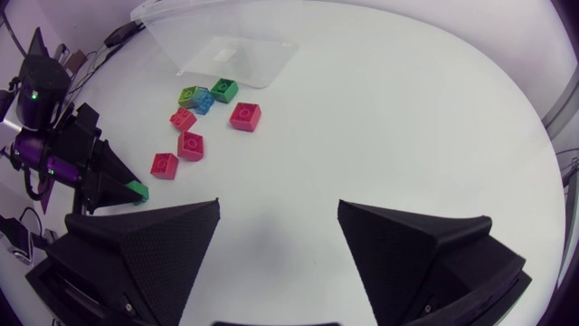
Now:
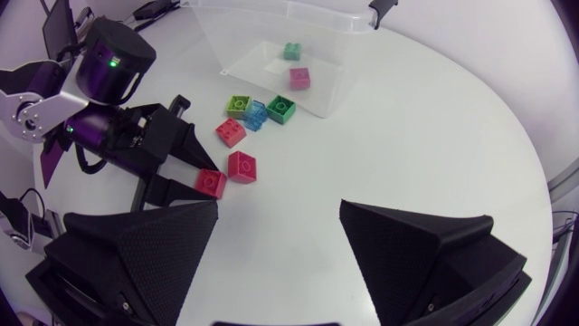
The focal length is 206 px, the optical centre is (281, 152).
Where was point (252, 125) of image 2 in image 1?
[200, 109]
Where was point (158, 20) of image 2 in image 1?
[126, 43]
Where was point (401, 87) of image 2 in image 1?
[347, 46]
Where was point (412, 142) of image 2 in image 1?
[362, 92]
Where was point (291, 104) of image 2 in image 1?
[231, 83]
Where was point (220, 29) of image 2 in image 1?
[162, 33]
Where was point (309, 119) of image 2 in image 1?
[252, 92]
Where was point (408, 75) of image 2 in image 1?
[355, 35]
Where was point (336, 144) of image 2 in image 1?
[278, 109]
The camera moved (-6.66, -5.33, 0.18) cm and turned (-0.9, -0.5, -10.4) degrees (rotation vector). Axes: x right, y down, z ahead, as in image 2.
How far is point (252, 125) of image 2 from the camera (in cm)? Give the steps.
Same point in image 1: (200, 109)
Lens distortion: too large to triangulate
Estimated depth ≈ 28.9 cm
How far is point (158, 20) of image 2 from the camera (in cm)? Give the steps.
Same point in image 1: (126, 43)
Lens distortion: too large to triangulate
Estimated depth ≈ 62.4 cm
